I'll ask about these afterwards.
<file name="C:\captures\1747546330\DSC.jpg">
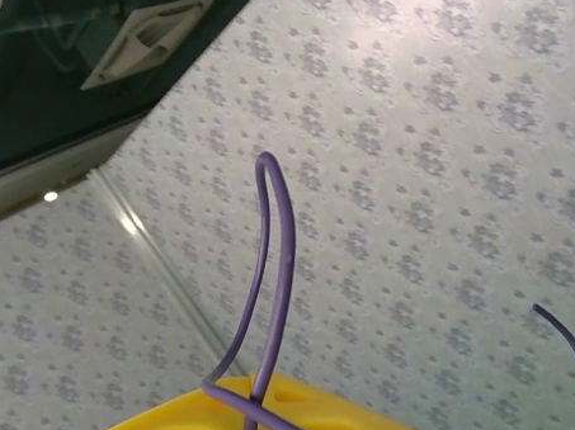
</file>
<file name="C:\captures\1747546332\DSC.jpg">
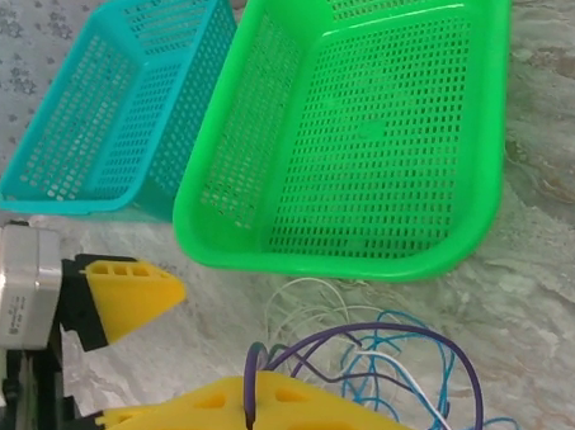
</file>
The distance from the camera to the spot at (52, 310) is 199 mm.
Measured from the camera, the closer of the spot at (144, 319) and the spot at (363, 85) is the spot at (144, 319).
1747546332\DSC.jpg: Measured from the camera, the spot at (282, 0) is 555 mm away.
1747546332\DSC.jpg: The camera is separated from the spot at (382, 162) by 476 mm.
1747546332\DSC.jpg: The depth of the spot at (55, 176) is 649 mm.
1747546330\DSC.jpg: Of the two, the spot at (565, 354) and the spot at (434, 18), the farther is the spot at (565, 354).
